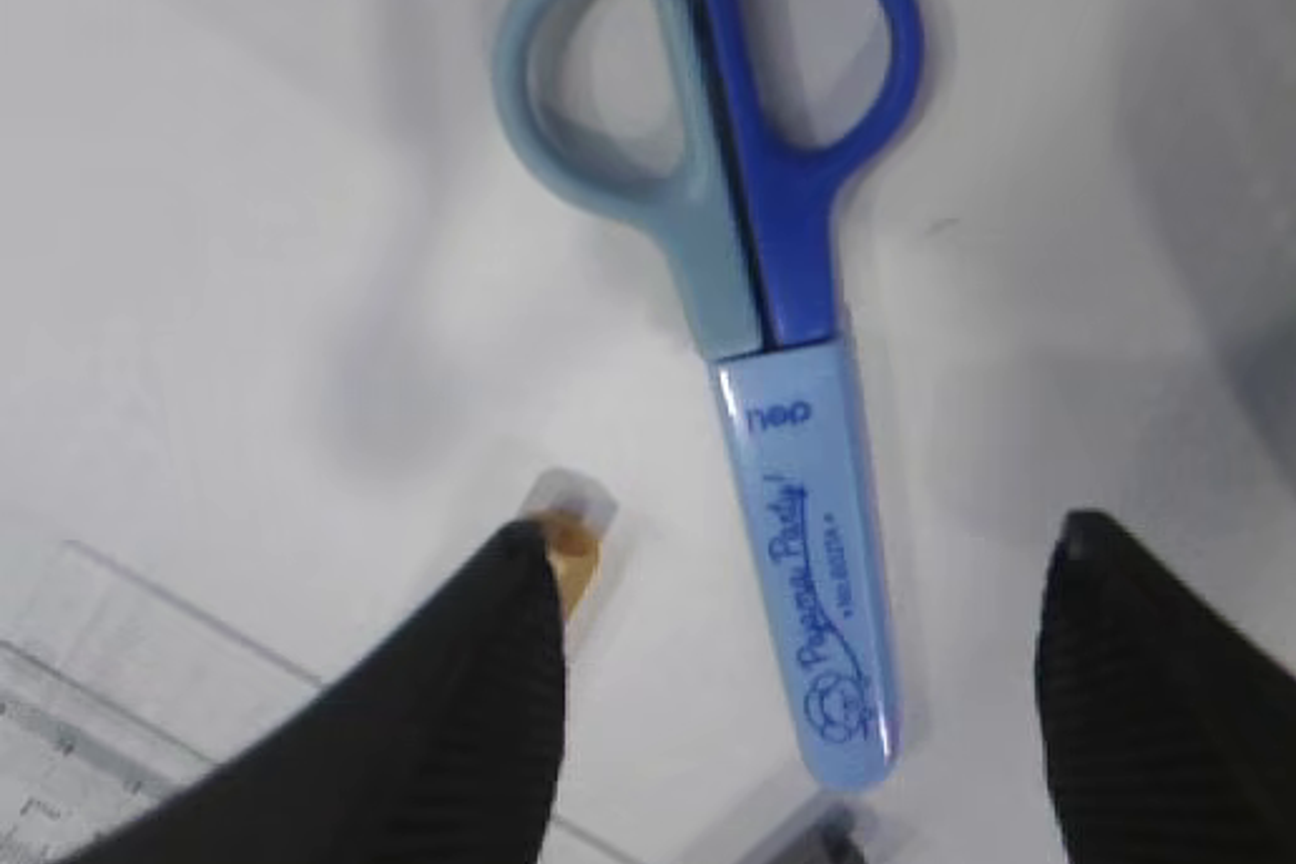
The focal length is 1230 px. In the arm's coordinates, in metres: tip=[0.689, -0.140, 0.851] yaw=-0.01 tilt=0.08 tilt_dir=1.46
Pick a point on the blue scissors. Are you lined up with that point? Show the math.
Blue scissors: at (739, 219)
Spot straight below the gripper: (789, 381)
Gap right in the picture: about -0.006 m
Gap up in the picture: about 0.020 m
Picture right, in the arm's axes = (cos(yaw), sin(yaw)) = (cos(-0.01), sin(-0.01)) = (1.000, -0.010)
Picture up, in the arm's axes = (-sin(yaw), cos(yaw)) = (0.010, 1.000)
Move = gap right * picture right + gap up * picture up = -0.006 * (1.000, -0.010) + 0.020 * (0.010, 1.000) = (-0.006, 0.020) m
Target = tip + move = (0.689, -0.140) + (-0.006, 0.020) = (0.683, -0.120) m
Distance to move = sqrt((-0.006)^2 + 0.020^2) = 0.021 m
Lined up (within 0.02 m)? 0.021 >= 0.02, so no
